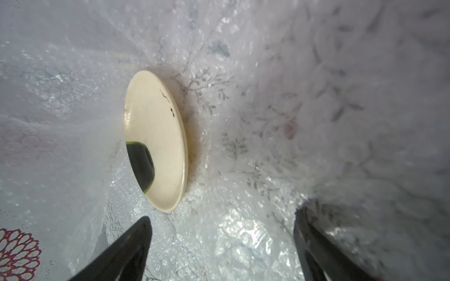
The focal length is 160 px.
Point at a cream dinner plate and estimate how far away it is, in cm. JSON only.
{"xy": [155, 136], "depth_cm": 19.8}
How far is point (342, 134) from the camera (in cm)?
7.8
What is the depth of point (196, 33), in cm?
13.4
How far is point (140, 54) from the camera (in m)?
0.21
